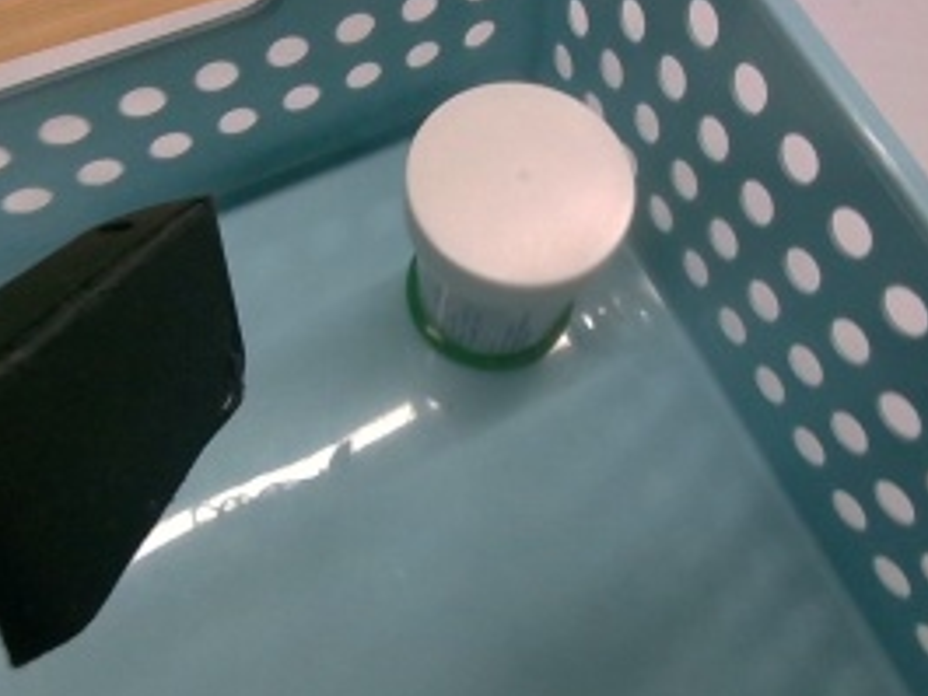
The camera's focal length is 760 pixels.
Q1. i wonder if the small white-lidded jar is wider than 20 millimeters
Yes or no?
A1. yes

Q2. In this picture, how far from the camera is the small white-lidded jar, in millimeters?
A2. 129

